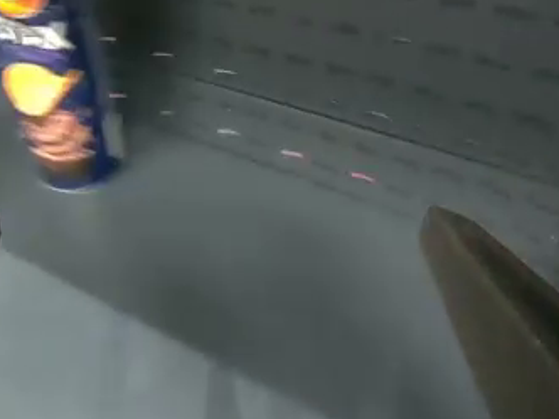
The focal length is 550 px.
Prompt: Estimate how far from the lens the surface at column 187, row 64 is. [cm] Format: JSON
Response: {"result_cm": 38.8}

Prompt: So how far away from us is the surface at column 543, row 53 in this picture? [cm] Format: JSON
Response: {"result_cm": 30.1}

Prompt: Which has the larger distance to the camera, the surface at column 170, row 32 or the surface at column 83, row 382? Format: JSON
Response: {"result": "surface at column 170, row 32"}

